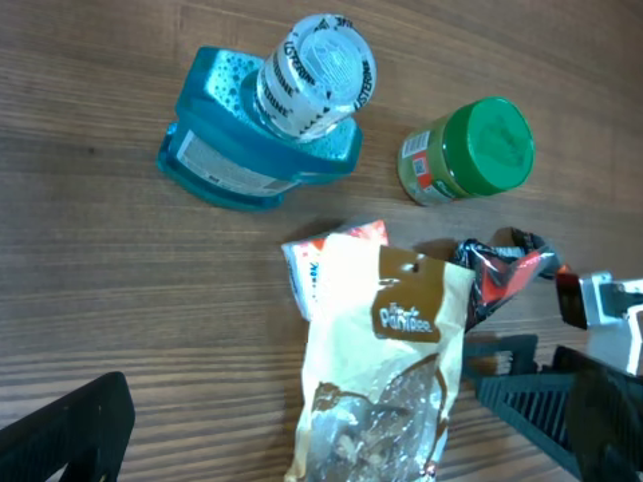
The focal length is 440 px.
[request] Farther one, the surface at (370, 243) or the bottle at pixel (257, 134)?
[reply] The surface at (370, 243)
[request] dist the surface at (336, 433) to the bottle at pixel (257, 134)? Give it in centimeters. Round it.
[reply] 22 centimeters
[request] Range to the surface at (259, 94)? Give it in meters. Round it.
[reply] 0.15 meters
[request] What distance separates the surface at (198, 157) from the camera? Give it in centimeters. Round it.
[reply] 22 centimeters
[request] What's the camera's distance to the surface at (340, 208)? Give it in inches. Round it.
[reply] 13 inches
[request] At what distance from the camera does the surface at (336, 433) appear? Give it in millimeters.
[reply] 291 millimeters
